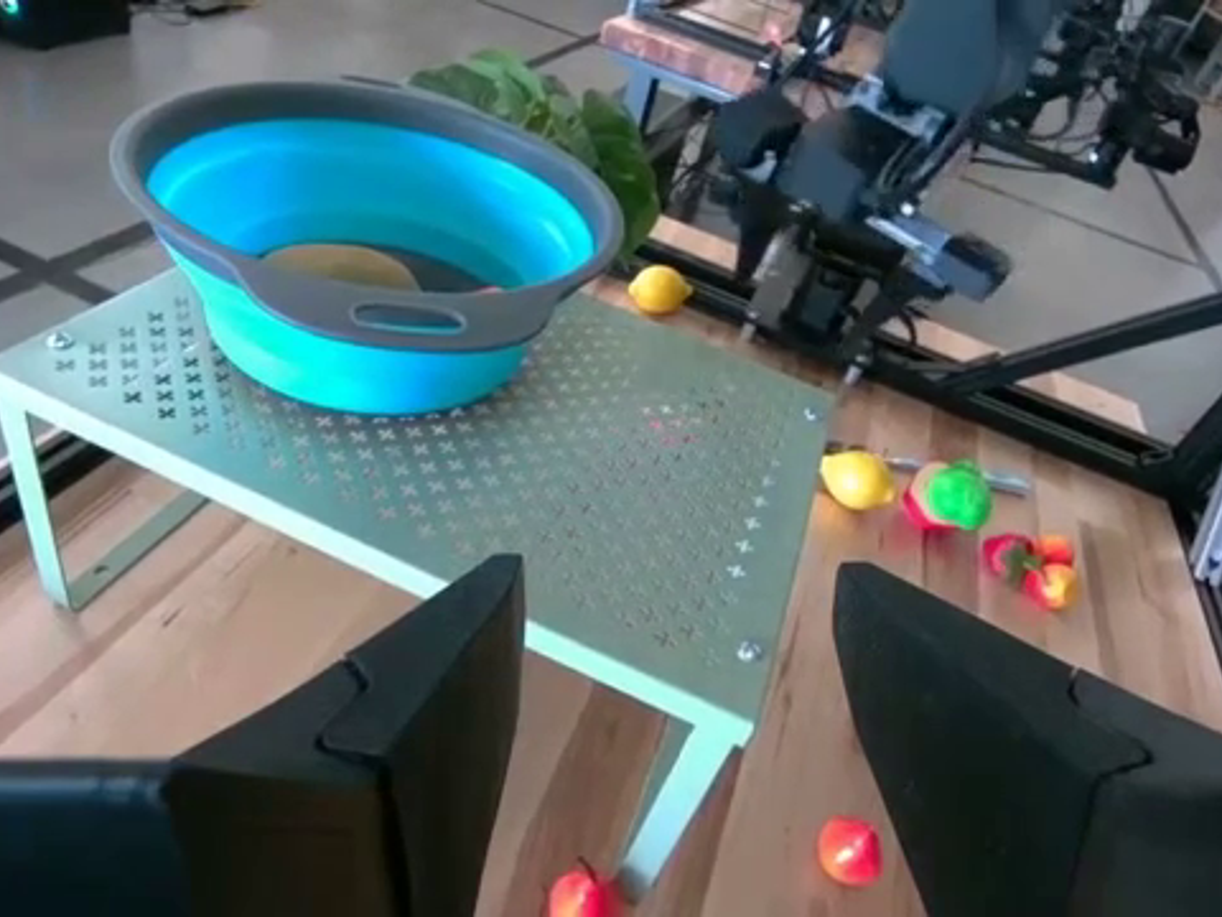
Which direction, right or left, gets the yellow fruit seen at (856, 472) over to the blue bowl seen at (260, 166)?
A) left
B) right
A
To get the blue bowl seen at (260, 166) onto the yellow fruit seen at (856, 472), is the required image direction down or up?
A) down
B) up
A
Is a finger opening of 80 millimeters too small for the blue bowl seen at (260, 166)?
A) No
B) Yes
B
does moving the yellow fruit seen at (856, 472) to the blue bowl seen at (260, 166) mean bringing it closer to the camera or farther from the camera?
A) farther
B) closer
B
